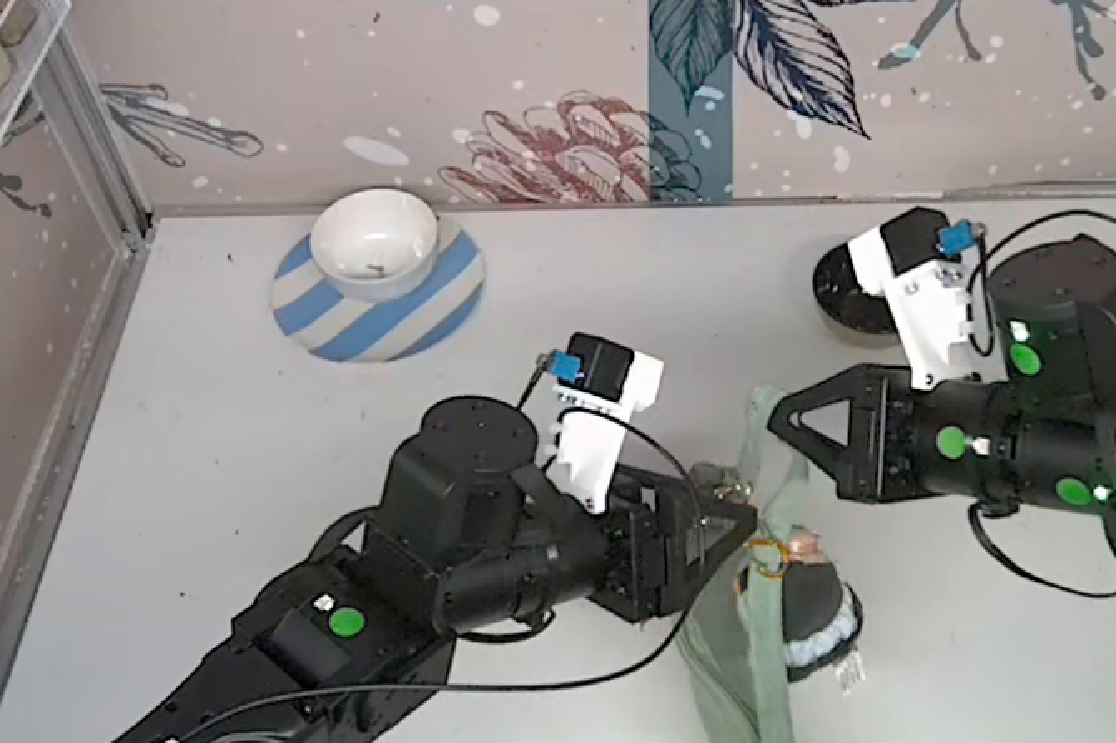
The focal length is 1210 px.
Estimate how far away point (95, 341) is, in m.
1.20
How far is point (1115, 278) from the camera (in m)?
0.50
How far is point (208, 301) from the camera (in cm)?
116.8
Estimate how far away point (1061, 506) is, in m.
0.56
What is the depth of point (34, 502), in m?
1.08
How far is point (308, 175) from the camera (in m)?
1.25
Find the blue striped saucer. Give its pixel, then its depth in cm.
(330, 324), 113.3 cm
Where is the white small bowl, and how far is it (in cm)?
(376, 243), 116.2 cm
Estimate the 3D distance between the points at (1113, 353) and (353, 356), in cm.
77.0
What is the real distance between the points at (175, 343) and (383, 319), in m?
0.20
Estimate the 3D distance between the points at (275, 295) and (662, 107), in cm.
42.2
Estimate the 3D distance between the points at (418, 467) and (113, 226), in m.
0.85
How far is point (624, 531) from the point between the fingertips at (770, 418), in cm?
10.9
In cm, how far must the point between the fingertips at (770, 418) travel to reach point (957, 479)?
12.8
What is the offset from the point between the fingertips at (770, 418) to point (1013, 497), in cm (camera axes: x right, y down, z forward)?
10.2, 2.7, -11.2
